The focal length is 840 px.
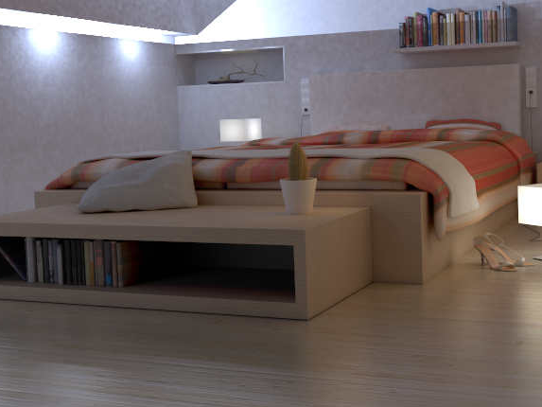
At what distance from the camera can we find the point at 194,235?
2.98 m

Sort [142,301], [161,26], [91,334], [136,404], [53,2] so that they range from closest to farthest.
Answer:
[136,404] → [91,334] → [142,301] → [53,2] → [161,26]

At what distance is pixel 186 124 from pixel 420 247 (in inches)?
168

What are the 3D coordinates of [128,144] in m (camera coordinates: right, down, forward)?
(-1.11, -0.46, 6.65)

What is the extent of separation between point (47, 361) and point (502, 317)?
4.65 ft

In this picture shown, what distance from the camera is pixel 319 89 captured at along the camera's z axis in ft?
21.5

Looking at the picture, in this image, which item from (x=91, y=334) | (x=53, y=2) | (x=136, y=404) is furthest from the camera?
(x=53, y=2)

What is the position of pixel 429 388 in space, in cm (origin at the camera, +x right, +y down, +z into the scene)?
(39, 46, 207)

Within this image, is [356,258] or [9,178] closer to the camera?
[356,258]

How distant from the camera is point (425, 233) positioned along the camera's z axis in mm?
3314

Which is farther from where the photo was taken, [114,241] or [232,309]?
[114,241]

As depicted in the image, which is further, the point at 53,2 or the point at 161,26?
the point at 161,26

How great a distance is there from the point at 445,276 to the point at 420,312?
0.62 meters

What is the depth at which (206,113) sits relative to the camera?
715cm

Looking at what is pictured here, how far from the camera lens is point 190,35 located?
711 centimetres

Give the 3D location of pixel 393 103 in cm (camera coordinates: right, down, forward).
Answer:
(93, -76, 629)

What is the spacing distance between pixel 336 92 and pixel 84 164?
2.81 metres

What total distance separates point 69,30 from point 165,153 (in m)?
2.38

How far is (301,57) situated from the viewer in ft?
22.0

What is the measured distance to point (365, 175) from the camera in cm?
344

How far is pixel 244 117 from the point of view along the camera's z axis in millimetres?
6991

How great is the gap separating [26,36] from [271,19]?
201 centimetres

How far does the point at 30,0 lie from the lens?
5.36m
